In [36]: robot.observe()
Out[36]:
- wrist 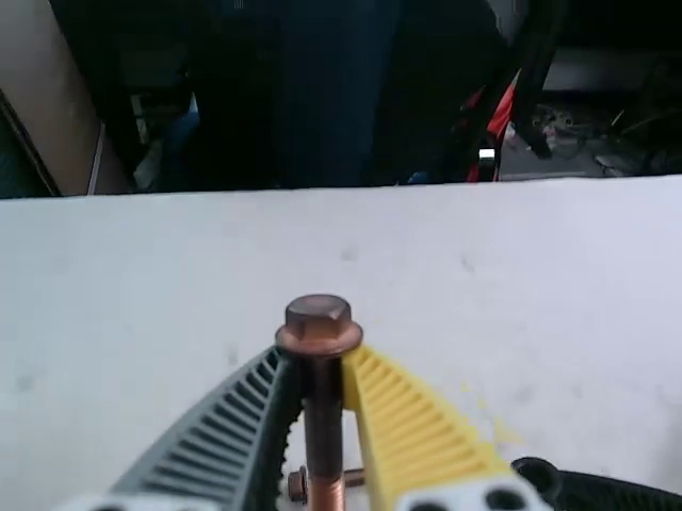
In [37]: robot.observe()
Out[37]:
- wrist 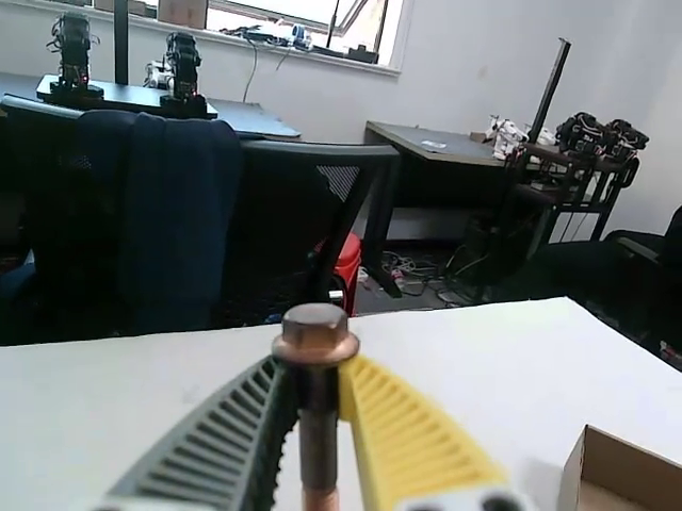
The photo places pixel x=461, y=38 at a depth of 2.459 m.
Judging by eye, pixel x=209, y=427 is 0.091 m from the camera.
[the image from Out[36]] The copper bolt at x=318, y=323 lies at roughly 0.114 m from the camera.
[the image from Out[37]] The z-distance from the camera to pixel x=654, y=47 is 2.398 m.
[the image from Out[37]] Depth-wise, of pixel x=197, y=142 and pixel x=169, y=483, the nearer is pixel x=169, y=483.
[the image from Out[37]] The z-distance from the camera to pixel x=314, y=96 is 2.350 m.
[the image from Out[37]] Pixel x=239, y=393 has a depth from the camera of 0.099 m.
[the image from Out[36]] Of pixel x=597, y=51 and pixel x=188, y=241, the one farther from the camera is pixel x=597, y=51.
